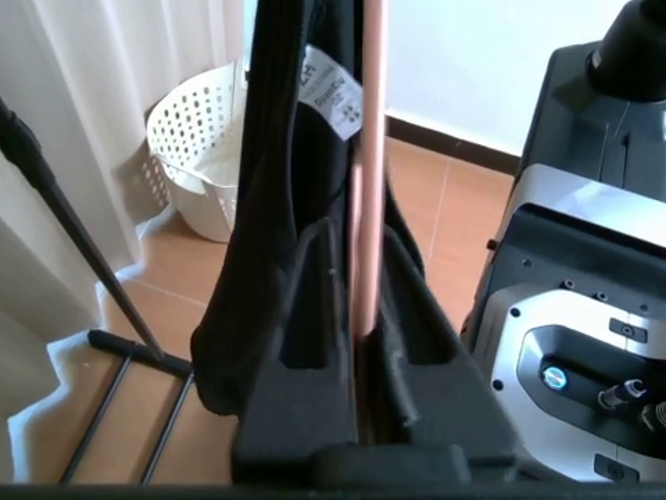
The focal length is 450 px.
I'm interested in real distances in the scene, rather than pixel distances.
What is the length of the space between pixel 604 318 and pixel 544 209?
103mm

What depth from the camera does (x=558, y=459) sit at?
300 mm

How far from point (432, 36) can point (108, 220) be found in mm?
1033

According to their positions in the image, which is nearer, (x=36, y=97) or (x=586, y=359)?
(x=586, y=359)

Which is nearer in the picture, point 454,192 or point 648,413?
point 648,413

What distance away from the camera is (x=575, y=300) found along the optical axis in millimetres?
364

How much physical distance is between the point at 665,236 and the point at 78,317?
1.141 m

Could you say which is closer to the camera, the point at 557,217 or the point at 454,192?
the point at 557,217

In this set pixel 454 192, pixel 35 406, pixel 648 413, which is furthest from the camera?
pixel 454 192

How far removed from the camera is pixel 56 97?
747mm

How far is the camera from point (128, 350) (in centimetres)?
114.9

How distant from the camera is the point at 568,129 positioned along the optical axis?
17.77 inches

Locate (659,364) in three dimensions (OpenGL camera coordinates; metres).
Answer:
(0.232, -0.082, -0.328)

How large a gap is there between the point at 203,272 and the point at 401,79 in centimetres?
89.0

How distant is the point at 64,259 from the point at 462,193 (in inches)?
47.78

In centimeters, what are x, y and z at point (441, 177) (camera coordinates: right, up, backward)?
(37.9, 25.6, -159.5)

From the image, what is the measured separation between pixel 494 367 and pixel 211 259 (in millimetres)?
1165

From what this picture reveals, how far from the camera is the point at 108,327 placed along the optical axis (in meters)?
1.191

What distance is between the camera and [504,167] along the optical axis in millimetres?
1602

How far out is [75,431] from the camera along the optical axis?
3.470 feet

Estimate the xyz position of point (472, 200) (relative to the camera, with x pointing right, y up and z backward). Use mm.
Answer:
(472, 169, -1553)

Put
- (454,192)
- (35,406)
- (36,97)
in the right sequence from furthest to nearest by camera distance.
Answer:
1. (454,192)
2. (35,406)
3. (36,97)

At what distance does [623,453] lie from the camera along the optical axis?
0.302 meters
